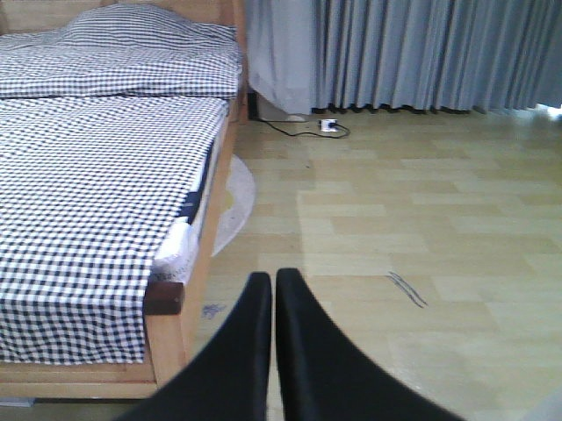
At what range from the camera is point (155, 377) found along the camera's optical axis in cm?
89.8

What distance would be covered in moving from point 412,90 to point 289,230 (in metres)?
1.72

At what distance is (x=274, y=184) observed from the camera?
2.13 metres

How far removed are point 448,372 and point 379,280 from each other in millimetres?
388

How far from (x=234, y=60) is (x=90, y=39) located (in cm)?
75.5

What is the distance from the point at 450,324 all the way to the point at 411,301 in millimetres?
135

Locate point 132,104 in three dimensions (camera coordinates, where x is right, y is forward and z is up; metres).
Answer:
(-0.516, 1.608, 0.324)

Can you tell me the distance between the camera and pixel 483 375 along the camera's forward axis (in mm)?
1196

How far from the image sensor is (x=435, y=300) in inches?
56.87

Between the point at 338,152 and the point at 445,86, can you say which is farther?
the point at 445,86

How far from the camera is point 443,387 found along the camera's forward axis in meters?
1.16

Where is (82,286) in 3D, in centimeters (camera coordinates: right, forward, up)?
(-34.7, 80.2, -17.3)

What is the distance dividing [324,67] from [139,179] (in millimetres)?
2043

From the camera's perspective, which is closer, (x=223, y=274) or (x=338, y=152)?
(x=223, y=274)

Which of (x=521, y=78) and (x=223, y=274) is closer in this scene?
(x=223, y=274)

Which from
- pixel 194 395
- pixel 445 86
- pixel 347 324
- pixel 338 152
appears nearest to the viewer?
pixel 194 395

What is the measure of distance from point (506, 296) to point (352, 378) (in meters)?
1.62

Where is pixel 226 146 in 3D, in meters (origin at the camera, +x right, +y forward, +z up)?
(-0.175, 1.695, 0.178)

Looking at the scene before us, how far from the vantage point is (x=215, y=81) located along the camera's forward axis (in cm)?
172.9

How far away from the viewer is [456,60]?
2848 millimetres

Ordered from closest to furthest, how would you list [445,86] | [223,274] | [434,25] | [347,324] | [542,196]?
[347,324]
[223,274]
[542,196]
[434,25]
[445,86]

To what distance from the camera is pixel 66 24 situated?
2.49 meters

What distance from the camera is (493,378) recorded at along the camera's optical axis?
3.897 ft
